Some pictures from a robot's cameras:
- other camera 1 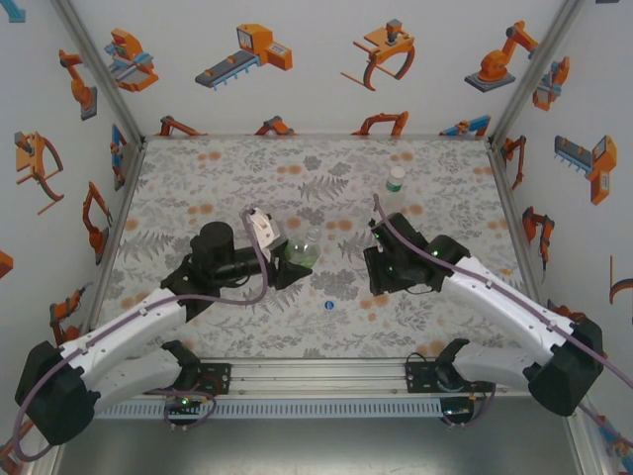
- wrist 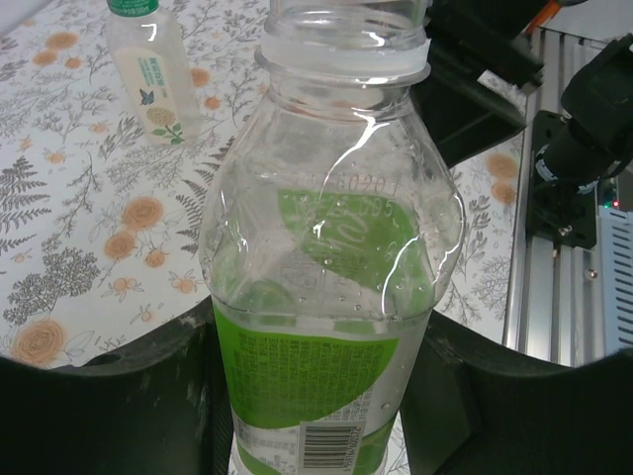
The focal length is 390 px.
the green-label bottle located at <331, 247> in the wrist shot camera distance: 75 mm
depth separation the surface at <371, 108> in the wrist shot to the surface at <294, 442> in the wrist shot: 30 mm
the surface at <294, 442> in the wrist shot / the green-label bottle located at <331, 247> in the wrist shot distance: 59 mm
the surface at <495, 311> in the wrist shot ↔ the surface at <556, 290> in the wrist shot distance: 71 mm
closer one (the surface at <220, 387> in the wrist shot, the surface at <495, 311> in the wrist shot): The surface at <220, 387> in the wrist shot
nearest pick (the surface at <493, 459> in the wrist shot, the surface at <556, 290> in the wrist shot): The surface at <493, 459> in the wrist shot
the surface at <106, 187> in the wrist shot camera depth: 411 mm
